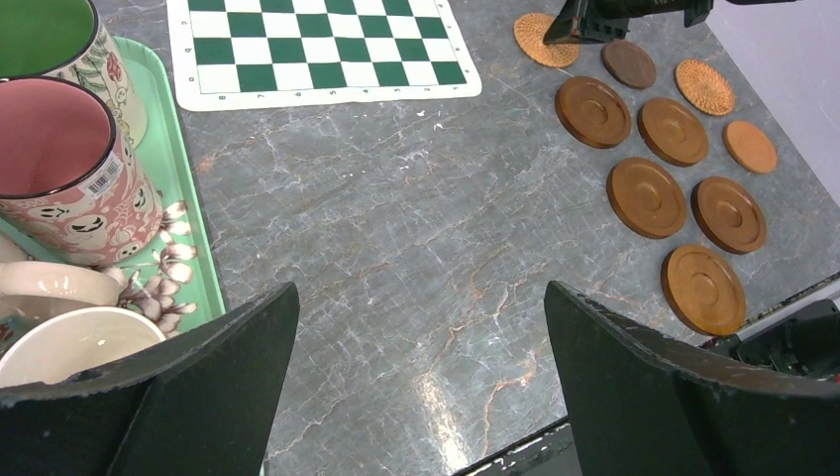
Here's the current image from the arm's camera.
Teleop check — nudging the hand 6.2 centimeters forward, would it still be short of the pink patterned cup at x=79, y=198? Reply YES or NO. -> YES
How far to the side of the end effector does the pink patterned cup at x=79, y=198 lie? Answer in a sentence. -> In the left-right direction, the pink patterned cup at x=79, y=198 is displaced from the claw by 20.5 centimeters to the left.
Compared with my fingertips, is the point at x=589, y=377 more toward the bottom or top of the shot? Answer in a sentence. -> The point at x=589, y=377 is closer to the bottom edge than the fingertips.
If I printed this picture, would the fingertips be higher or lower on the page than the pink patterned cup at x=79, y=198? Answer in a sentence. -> In the picture, the fingertips appear lower than the pink patterned cup at x=79, y=198.
